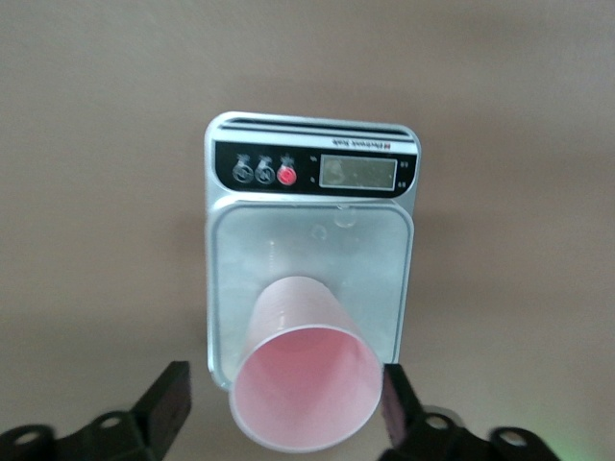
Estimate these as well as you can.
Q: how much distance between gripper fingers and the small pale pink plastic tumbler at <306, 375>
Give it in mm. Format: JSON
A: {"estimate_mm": 82}
